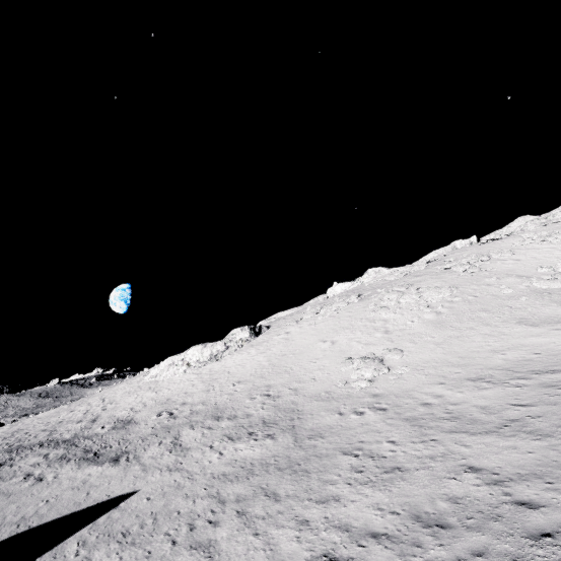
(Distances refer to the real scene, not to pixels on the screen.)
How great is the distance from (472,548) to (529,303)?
21.8 metres

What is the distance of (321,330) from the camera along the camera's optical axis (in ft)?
108

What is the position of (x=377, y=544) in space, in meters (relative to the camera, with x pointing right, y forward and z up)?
(2.46, 8.12, -6.61)

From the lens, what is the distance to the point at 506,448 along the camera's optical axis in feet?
33.4

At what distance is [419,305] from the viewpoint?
28.2m

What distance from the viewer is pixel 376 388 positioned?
1884 centimetres

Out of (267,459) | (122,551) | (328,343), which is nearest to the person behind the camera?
(122,551)

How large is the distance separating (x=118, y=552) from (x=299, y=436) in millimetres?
8052

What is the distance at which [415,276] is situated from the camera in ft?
128

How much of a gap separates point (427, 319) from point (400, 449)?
16321 mm

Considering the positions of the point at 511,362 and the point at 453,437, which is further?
the point at 511,362

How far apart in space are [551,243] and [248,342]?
1461 inches

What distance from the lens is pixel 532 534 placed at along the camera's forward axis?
6.94m

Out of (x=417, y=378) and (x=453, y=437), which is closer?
(x=453, y=437)

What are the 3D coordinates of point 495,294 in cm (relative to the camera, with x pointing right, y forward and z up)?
(1803, 2631, -122)

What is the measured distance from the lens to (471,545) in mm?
7179

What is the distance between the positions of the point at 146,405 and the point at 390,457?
23754mm

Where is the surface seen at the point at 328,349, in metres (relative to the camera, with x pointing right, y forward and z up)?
(4.12, 27.48, -5.89)

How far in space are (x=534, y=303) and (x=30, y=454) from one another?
1436 inches

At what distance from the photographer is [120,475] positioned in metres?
16.5

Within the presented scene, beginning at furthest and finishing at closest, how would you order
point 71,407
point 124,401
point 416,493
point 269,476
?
point 71,407
point 124,401
point 269,476
point 416,493

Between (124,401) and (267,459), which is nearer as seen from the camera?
(267,459)

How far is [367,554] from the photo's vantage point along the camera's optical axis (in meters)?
7.91
